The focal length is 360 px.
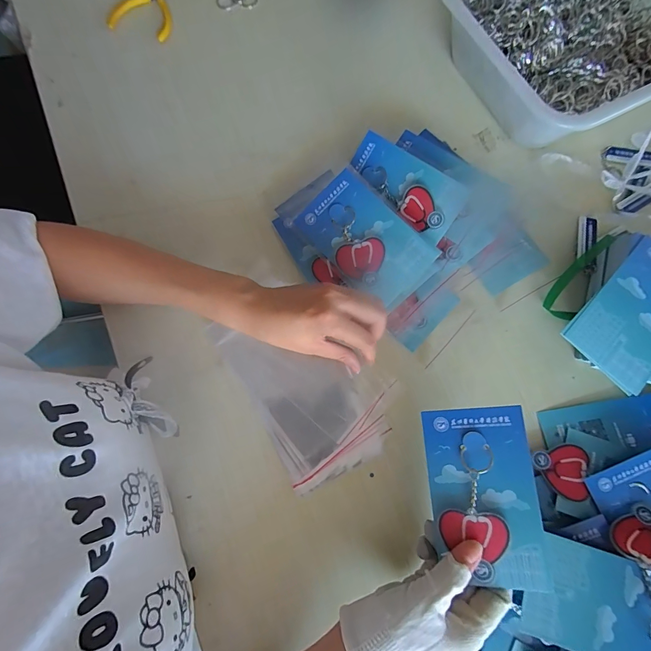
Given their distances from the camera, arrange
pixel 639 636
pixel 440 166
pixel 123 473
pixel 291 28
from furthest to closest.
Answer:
pixel 291 28 > pixel 440 166 > pixel 639 636 > pixel 123 473

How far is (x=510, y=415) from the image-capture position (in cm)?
28.6

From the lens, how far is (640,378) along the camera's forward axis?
0.312 m

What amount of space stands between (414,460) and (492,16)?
481 millimetres

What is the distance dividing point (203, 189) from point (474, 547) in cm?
45.2

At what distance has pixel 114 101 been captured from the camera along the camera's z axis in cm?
51.7

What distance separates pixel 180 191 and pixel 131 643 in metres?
0.413

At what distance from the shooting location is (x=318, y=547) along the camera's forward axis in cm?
32.1

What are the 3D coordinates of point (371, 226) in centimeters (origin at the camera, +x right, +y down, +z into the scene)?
(4.8, -10.2, 37.2)

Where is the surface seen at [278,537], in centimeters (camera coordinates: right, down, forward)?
(-4.3, 19.6, 32.7)

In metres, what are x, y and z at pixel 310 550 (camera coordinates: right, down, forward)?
(-0.013, 0.205, 0.321)

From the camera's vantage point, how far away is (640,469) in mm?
323

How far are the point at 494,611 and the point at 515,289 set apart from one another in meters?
0.298

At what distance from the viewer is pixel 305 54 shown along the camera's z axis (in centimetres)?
55.3

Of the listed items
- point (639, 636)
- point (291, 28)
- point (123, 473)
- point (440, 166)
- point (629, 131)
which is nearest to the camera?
point (123, 473)

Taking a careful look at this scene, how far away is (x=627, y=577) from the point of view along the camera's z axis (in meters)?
0.288

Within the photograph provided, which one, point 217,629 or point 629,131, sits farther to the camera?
point 629,131

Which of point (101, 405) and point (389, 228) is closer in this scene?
point (101, 405)

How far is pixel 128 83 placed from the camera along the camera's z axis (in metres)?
0.511

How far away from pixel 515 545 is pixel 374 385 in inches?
6.73

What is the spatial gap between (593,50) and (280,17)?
400mm

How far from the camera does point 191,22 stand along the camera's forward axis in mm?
485

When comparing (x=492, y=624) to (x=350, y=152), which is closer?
(x=492, y=624)
